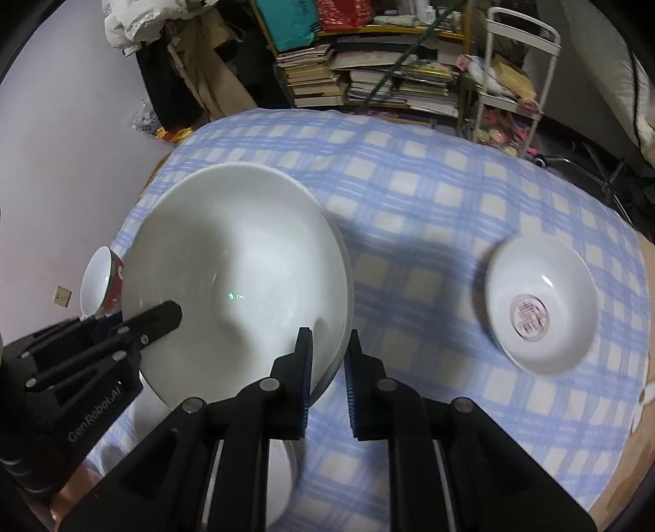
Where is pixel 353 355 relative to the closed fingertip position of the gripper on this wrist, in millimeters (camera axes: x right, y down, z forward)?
(10, -3, -32)

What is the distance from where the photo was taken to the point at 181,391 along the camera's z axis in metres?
0.12

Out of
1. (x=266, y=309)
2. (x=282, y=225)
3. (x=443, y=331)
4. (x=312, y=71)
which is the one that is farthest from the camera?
(x=312, y=71)

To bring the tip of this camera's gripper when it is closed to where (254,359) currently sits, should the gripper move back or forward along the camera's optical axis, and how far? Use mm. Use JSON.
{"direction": "forward", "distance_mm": 26}

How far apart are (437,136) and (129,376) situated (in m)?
0.37

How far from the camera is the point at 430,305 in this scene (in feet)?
0.65

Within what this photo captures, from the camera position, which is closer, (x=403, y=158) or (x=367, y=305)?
(x=367, y=305)

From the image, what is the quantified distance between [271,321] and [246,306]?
0.83 inches

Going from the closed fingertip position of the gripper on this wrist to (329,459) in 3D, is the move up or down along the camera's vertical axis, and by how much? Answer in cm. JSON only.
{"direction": "down", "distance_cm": 12.2}

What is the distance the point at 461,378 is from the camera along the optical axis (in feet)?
0.56

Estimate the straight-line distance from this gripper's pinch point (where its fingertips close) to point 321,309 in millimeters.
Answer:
18

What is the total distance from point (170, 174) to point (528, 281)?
545mm

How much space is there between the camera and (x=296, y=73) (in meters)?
0.73

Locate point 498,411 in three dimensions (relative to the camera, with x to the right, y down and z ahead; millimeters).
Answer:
(143, 117, 151)

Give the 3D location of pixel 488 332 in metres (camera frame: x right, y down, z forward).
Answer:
(0.138, 0.052, 0.178)

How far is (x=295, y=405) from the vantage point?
0.237 feet

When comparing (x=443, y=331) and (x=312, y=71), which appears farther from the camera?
(x=312, y=71)

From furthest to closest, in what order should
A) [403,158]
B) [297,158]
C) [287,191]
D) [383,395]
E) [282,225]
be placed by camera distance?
[297,158]
[403,158]
[282,225]
[287,191]
[383,395]

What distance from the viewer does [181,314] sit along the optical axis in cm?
14.6

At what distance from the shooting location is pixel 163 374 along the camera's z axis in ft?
0.41

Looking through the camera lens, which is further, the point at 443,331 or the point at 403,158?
the point at 403,158

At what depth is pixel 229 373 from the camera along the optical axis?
0.492 ft

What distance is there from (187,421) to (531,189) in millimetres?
352

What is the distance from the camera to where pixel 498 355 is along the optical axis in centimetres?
16.9

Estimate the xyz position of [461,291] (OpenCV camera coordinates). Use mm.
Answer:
(116, 17, 196)

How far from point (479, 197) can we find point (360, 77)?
79.4 cm

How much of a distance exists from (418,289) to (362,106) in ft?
2.66
